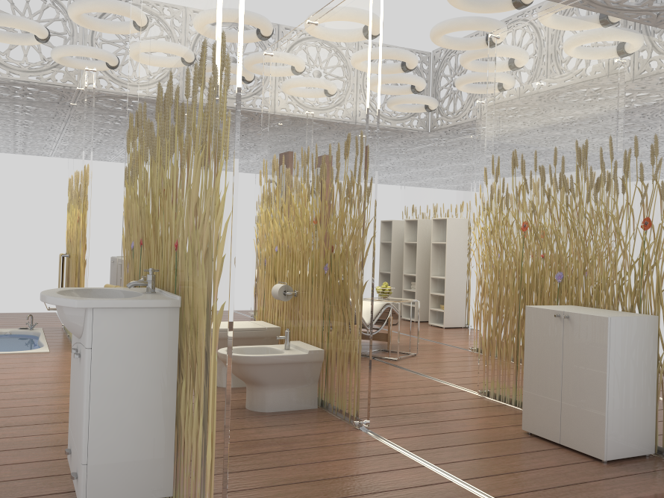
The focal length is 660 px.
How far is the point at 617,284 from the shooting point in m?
3.69

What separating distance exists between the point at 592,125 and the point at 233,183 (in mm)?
2640

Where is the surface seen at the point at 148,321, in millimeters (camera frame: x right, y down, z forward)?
(-639, 252, 2308)

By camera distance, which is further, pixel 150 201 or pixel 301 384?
pixel 301 384

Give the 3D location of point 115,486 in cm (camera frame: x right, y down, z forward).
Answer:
(-74, 81, 227)

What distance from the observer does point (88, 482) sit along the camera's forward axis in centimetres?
223

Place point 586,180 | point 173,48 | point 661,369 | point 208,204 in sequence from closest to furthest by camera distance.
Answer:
point 208,204, point 173,48, point 661,369, point 586,180

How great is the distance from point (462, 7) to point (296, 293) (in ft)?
8.93

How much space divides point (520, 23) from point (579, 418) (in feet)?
8.54

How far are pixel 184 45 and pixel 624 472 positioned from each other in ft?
9.04

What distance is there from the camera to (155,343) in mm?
2318

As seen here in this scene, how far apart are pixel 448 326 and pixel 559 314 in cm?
530

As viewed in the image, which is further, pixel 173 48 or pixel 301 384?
pixel 301 384

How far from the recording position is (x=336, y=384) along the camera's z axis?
158 inches

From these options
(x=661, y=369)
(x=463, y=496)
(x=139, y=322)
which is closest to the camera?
(x=139, y=322)

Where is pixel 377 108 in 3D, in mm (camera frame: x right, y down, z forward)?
(263, -806, 3793)

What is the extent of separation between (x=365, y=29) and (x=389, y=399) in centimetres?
242

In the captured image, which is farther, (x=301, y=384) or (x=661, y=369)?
(x=301, y=384)

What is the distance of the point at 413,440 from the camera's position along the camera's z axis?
3582mm

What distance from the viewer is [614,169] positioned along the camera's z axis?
3.73 meters

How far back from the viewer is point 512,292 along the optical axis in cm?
446

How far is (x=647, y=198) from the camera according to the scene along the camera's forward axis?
11.6 feet

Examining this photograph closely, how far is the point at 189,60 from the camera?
91.5 inches
